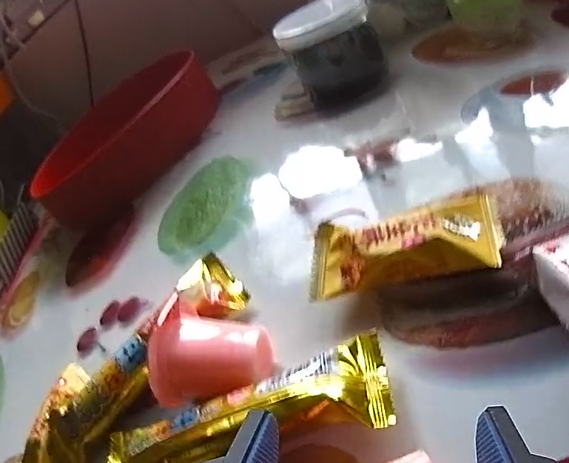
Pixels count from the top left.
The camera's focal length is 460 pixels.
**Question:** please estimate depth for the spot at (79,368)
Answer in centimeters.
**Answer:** about 25.1 centimeters

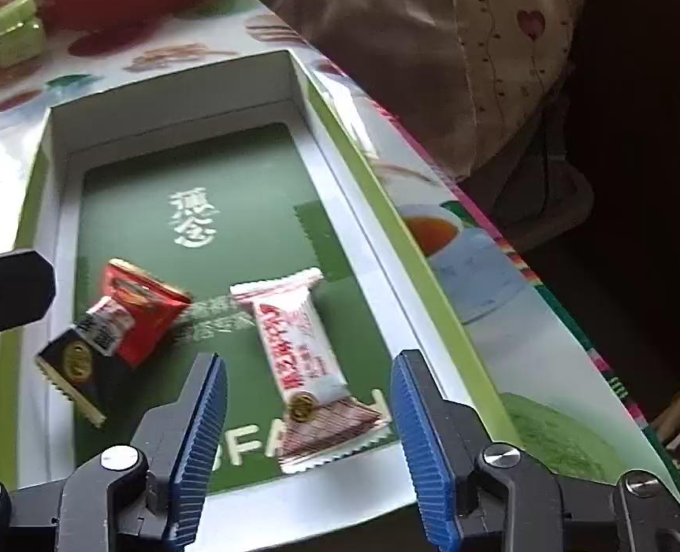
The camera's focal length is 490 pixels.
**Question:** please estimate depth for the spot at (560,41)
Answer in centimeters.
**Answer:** about 52.9 centimeters

